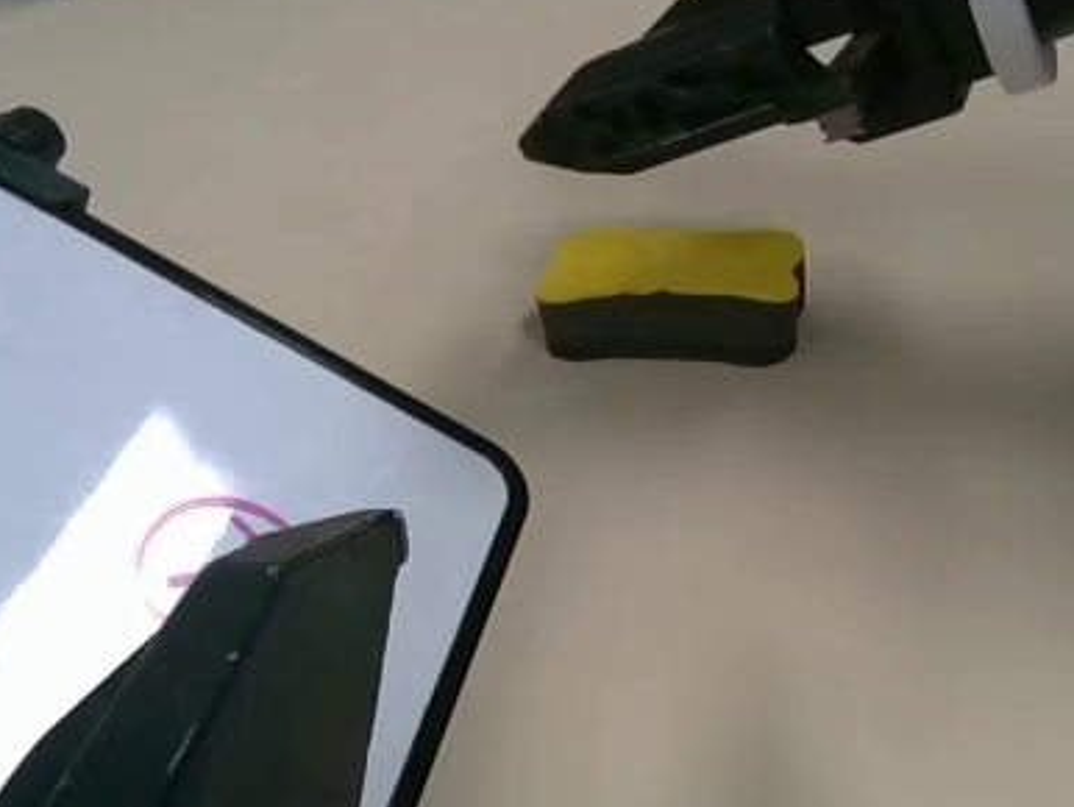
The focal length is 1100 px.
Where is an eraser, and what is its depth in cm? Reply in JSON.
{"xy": [671, 299], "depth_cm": 29.1}
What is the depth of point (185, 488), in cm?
18.1
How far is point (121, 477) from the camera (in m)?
0.18
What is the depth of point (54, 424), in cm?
17.5
